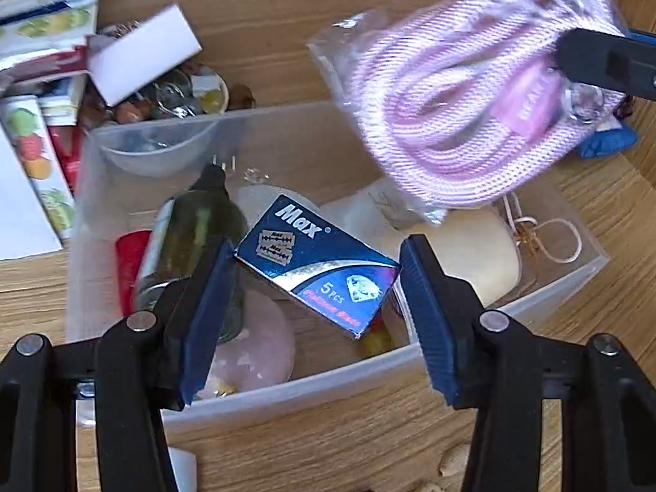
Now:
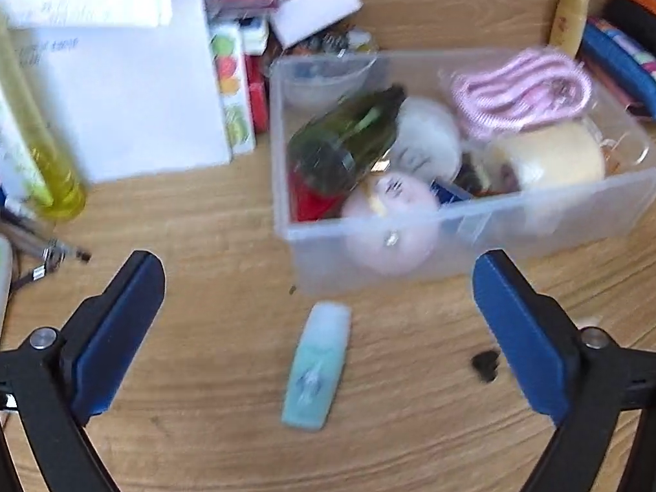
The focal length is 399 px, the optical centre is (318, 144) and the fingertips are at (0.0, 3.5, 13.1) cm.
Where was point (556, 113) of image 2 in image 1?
[467, 196]
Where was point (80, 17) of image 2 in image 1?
out of view
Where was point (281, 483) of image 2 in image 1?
out of view
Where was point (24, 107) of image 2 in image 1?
out of view
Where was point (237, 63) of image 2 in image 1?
[43, 142]
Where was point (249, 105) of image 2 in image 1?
[68, 187]
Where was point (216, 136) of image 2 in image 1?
[40, 225]
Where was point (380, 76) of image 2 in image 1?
[231, 136]
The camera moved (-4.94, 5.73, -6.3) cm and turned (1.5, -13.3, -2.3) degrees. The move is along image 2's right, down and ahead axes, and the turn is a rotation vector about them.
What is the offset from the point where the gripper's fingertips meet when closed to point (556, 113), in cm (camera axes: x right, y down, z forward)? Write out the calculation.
Match in image 1: (467, 196)
Lens distortion: large, but it has little effect on this depth
With the camera's turn undone = (467, 196) rotated by (-1.5, 13.3, 2.3) degrees = (583, 223)
Shift in y = 223 − 113 = 110 px
Pixels from centre = 223 − 144 = 79 px
Depth = (focal length × move down − pixels from centre × move ahead) / shift = (399 × 5.73 − 79 × (-6.3)) / 110 = (2286.27 − (-497.7)) / 110 = 2783.97 / 110 = 25.3 cm
Right of the camera ≈ 17.3 cm
Down from the camera ≈ -2.3 cm
Offset = (right, down, depth) − fingertips = (17.3, -2.3, 25.3) − (0.0, 3.5, 13.1) = (17.3, -5.8, 12.2) cm
Between the fingers? no
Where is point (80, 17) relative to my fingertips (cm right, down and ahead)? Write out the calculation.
Match in image 1: out of view, so can't triangulate
Depth ≈ 18.6 cm
Right of the camera ≈ -13.3 cm
Down from the camera ≈ -7.2 cm
Offset = (right, down, depth) − fingertips = (-13.3, -7.2, 18.6) − (0.0, 3.5, 13.1) = (-13.3, -10.7, 5.5) cm
Between the fingers? no
